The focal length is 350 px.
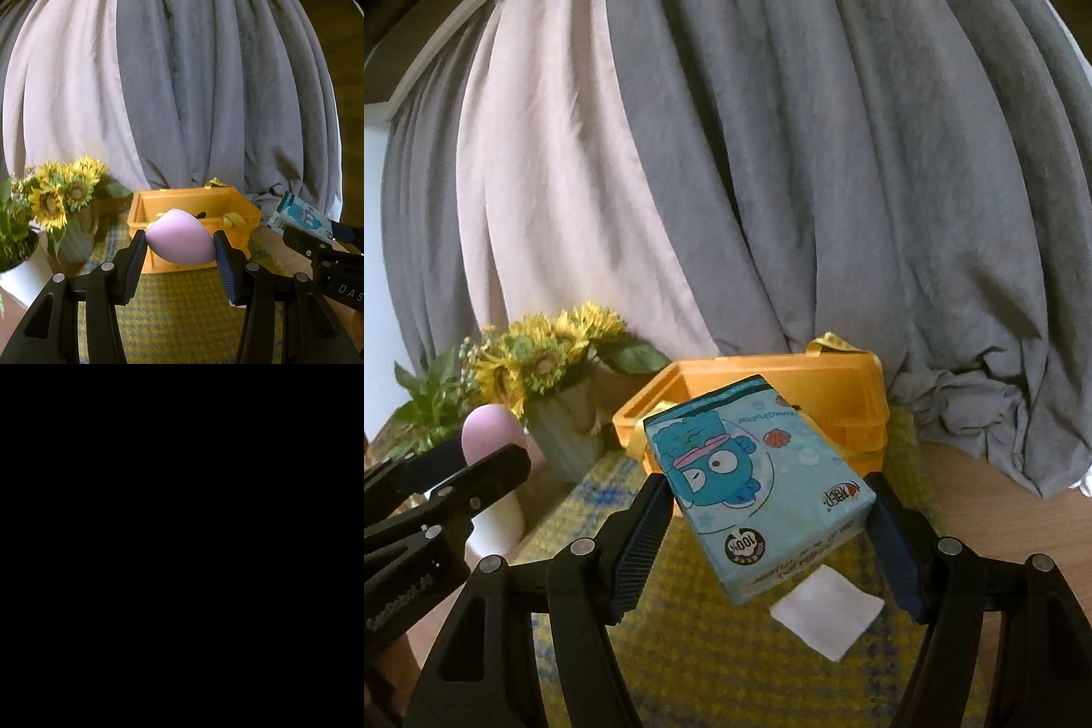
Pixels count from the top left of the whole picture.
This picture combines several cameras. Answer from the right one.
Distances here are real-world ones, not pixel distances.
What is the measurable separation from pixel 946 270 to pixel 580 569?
18.00 inches

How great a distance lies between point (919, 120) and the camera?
0.961 feet

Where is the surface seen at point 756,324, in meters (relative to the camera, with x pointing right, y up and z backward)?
(0.039, 0.056, -0.490)

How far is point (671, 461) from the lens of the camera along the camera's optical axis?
10.4cm

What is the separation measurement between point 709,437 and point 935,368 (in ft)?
1.648

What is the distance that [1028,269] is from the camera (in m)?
0.264

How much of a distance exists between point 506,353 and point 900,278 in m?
0.523

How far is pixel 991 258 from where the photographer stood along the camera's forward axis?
294mm

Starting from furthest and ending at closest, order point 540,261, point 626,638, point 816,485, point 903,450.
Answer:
point 540,261 > point 903,450 > point 626,638 > point 816,485

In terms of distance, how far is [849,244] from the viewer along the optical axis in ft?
1.272

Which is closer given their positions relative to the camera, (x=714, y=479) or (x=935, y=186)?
(x=714, y=479)

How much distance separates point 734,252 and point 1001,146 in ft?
1.190

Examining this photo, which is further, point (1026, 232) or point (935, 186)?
point (935, 186)

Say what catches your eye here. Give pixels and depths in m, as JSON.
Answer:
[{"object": "pale blue tissue pack", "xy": [760, 482], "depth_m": 0.094}, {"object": "white tissue", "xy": [830, 613], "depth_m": 0.230}]

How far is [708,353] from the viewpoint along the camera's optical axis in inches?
23.79

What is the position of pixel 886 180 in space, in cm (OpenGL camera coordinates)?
(20.5, 25.4, -38.2)

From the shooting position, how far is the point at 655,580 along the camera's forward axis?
305mm

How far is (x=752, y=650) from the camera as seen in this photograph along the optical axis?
216 millimetres
